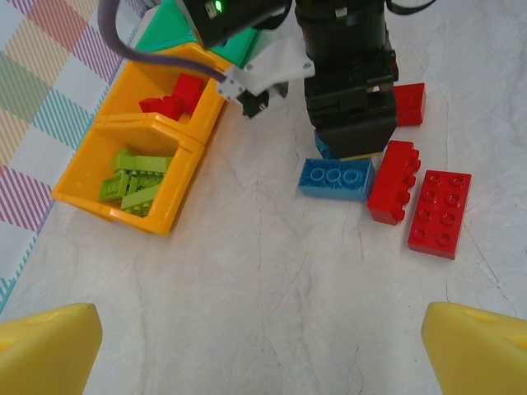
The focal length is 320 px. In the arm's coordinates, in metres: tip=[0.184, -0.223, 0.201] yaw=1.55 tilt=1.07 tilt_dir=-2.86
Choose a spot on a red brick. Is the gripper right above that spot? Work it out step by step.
Red brick: pixel (394, 181)
Where the gripper would land: (384, 360)
Error right in the picture ≈ 0.038 m
Error up in the picture ≈ 0.125 m
Picture right, in the arm's axes = (cos(yaw), sin(yaw)) = (cos(1.55), sin(1.55)) = (0.021, 1.000)
Picture up, in the arm's axes = (-sin(yaw), cos(yaw)) = (-1.000, 0.021)
Move = error right × picture right + error up × picture up = 0.038 × (0.021, 1.000) + 0.125 × (-1.000, 0.021) = (-0.124, 0.041) m
New position = tip + move = (0.184, -0.223) + (-0.124, 0.041) = (0.060, -0.182) m
Distance to move = √((-0.124)² + 0.041²) = 0.131 m
Lined up (within 0.02 m)? 0.131 ≥ 0.02, so no
